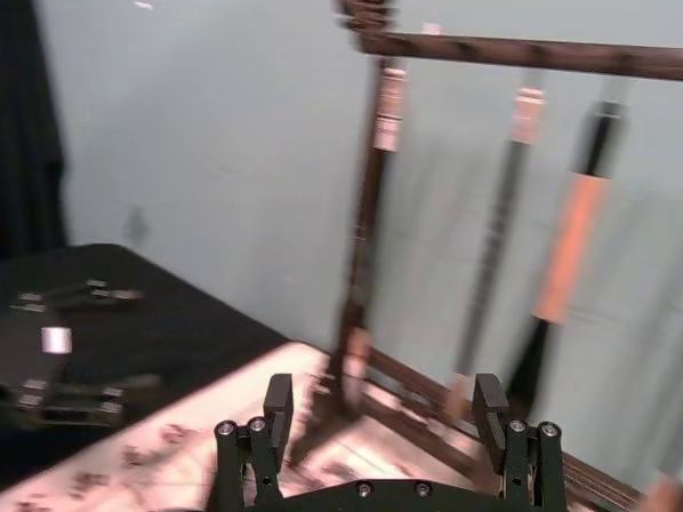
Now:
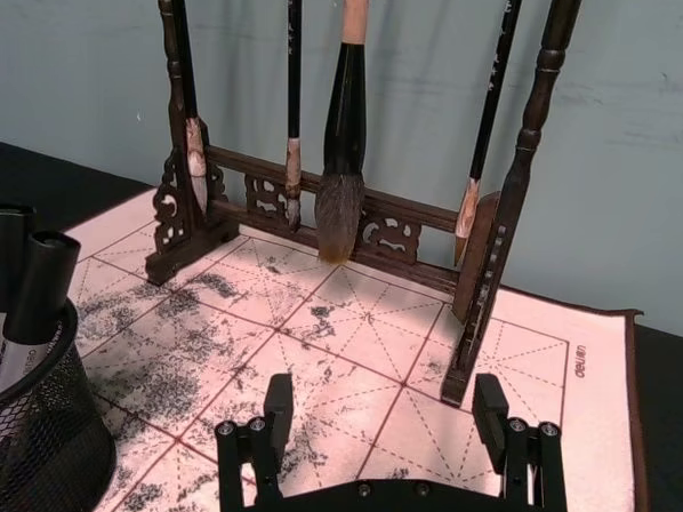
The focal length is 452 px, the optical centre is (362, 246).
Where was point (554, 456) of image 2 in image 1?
on the gripper
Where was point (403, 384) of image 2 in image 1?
out of view
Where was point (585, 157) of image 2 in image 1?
out of view
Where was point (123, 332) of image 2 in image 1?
out of view
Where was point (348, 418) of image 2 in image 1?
out of view
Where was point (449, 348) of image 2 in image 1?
out of view
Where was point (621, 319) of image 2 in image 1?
out of view
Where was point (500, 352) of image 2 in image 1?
out of view
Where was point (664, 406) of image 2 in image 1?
out of view
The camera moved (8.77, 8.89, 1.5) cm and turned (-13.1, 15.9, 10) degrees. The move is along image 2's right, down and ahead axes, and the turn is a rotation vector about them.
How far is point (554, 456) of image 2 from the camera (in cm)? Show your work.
In image 1: it moves with the camera, so can't triangulate
Estimated depth ~ 12.6 cm
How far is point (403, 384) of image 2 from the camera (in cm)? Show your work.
In image 1: out of view, so can't triangulate
Estimated depth ~ 29.7 cm
